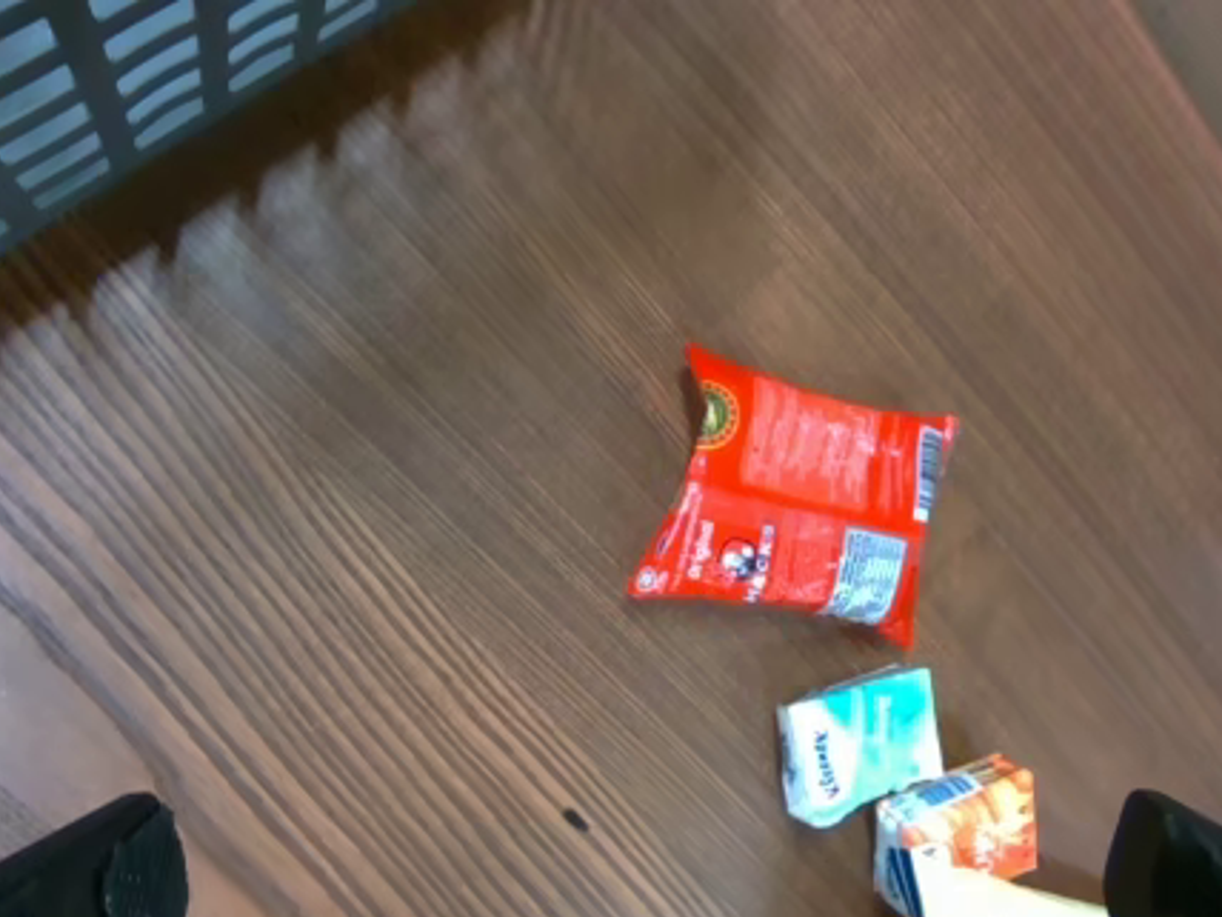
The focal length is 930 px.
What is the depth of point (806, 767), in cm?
38.8
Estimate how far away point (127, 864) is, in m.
0.086
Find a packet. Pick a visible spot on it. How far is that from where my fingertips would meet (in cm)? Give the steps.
Where the fingertips would meet: pixel (637, 844), depth: about 9.5 cm
Packet: pixel (795, 527), depth: about 38.6 cm
Forward = object depth - fingertip depth = 38.6 - 9.5 = 29.1 cm
Right of the fingertips: about 6.3 cm
Down from the fingertips: about -2.9 cm
Straight-line distance = sqrt(forward^2 + right^2 + down^2) = sqrt(29.1^2 + 6.3^2 + (-2.9)^2) = 29.9 cm
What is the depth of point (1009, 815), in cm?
42.1
